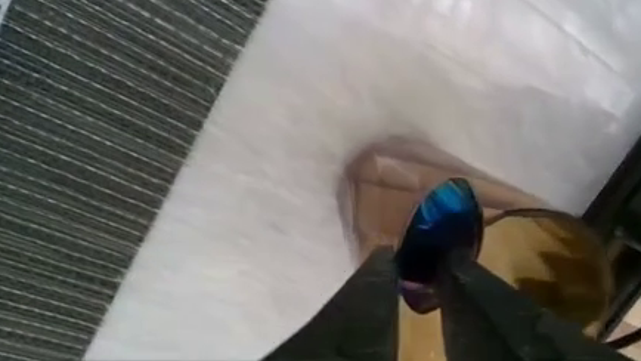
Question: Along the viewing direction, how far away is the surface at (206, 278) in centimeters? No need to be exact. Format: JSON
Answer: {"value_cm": 26}

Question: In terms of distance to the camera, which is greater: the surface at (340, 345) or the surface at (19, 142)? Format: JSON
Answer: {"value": "surface at (19, 142)"}

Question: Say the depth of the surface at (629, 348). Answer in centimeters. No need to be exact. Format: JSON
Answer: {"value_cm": 32}

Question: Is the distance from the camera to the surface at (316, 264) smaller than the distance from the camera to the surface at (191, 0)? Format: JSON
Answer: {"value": false}

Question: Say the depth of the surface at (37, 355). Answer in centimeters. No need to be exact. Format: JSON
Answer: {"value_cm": 26}

